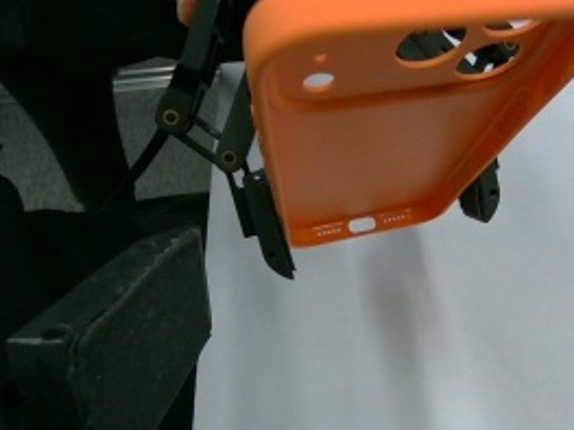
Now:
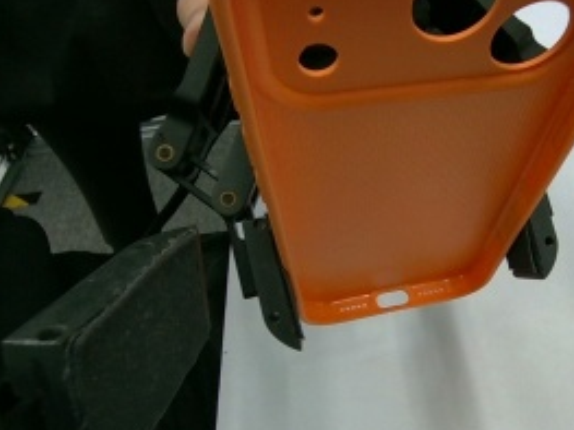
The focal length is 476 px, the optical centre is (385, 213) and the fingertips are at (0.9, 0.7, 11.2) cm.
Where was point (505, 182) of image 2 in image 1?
[460, 148]
